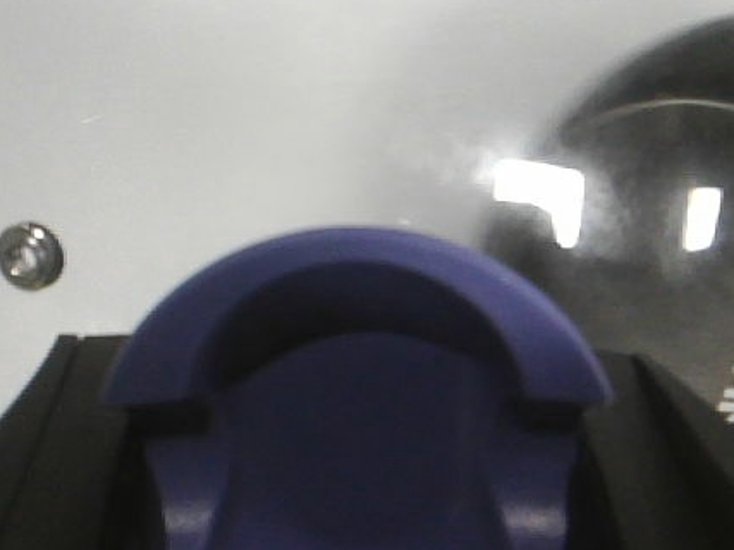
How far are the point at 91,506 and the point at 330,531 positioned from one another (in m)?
0.033

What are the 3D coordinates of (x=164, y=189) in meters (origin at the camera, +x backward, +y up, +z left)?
(-0.310, 0.031, 0.075)

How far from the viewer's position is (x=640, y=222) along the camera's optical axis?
0.970 feet

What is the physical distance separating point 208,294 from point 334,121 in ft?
0.741

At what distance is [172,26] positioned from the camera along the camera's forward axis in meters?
0.306

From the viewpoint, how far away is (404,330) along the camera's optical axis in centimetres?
10.0

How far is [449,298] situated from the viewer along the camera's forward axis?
92 millimetres

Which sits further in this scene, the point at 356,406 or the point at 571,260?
the point at 571,260

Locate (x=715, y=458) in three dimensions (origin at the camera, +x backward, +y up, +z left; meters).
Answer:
(-0.087, -0.018, -0.035)

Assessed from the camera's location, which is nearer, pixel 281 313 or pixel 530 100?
pixel 281 313

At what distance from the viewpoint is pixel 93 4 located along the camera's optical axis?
30.6cm

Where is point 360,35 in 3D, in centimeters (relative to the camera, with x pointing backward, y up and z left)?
(-30.6, 8.9, 0.3)

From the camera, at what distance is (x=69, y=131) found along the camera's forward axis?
1.011 ft

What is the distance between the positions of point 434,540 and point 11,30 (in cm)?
27.4

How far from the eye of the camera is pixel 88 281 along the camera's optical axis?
1.012 feet

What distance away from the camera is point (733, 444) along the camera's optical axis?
0.291 feet

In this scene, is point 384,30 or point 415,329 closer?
point 415,329

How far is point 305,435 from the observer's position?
104 millimetres

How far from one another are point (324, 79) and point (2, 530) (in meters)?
0.248
